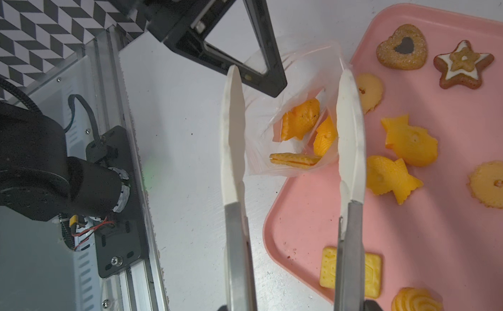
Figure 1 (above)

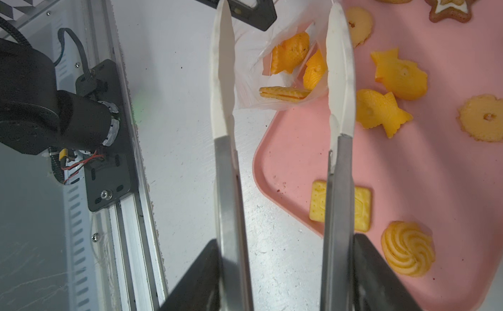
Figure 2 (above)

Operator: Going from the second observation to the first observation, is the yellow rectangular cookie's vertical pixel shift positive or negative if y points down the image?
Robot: positive
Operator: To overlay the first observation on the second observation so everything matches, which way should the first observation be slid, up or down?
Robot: up
